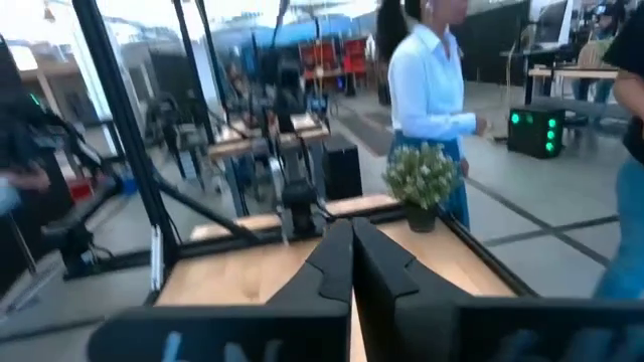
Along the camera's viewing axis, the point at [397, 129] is 112 cm out.
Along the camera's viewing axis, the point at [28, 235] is 245 cm out.
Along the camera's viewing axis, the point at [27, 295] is 203 cm out.
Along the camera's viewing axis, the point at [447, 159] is 76 cm out.
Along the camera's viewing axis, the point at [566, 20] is 348 cm out.
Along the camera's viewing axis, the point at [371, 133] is 457 cm out.
